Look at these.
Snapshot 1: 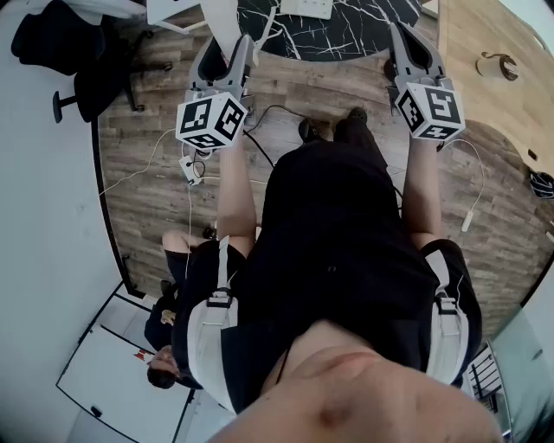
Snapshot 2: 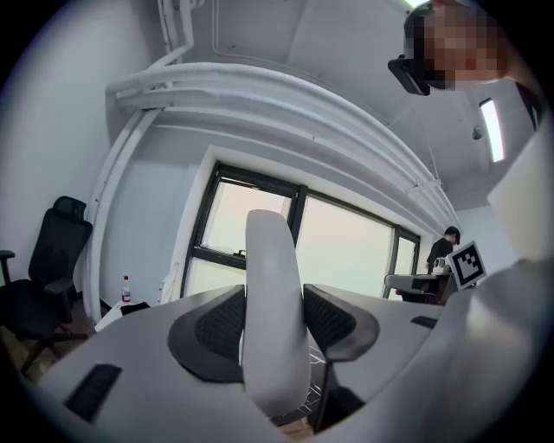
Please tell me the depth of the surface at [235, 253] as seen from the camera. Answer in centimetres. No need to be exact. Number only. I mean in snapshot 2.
122
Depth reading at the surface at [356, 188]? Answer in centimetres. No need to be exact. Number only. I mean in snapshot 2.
114
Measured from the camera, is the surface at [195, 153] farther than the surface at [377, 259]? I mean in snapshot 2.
no
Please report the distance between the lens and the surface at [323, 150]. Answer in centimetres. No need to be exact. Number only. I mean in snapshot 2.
103
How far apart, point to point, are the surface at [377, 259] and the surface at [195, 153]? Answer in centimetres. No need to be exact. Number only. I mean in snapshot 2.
240
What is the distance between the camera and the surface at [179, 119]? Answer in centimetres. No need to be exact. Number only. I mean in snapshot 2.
86
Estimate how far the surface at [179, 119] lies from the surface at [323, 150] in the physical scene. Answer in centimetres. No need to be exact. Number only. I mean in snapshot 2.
137
